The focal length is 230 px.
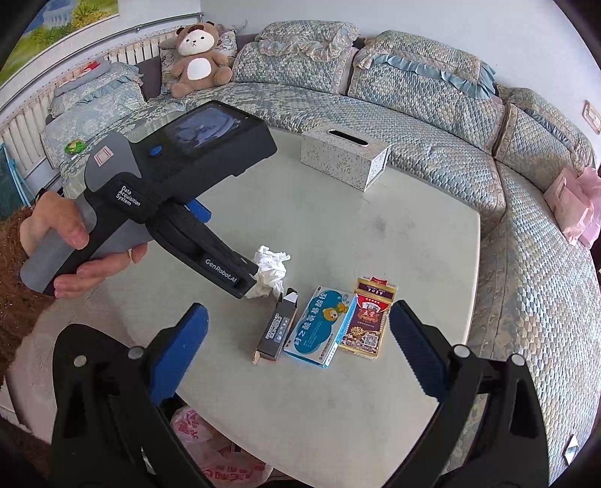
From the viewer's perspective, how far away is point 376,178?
53.2 centimetres

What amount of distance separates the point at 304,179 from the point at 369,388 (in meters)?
0.445

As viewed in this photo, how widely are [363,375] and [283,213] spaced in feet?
1.063

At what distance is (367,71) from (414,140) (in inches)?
22.95

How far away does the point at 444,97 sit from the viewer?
87.8 centimetres

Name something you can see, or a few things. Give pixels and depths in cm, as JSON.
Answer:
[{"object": "boxes", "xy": [323, 325], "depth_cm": 28.8}]

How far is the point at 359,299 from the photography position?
1.051 feet

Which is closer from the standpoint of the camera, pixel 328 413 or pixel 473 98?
pixel 328 413

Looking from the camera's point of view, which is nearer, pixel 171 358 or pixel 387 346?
pixel 171 358

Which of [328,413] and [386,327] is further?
[386,327]

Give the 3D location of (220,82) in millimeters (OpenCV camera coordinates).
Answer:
(-607, -1190, 1357)

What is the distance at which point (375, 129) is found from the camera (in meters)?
0.863

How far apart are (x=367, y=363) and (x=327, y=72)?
1468 mm

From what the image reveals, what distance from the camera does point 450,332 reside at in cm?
30.2

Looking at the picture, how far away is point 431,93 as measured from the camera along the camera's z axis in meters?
0.905

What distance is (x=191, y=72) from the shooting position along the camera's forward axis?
125.3 cm

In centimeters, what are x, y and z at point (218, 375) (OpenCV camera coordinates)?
(-11.4, 18.6, 26.7)

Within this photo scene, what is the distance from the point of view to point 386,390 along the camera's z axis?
254 mm
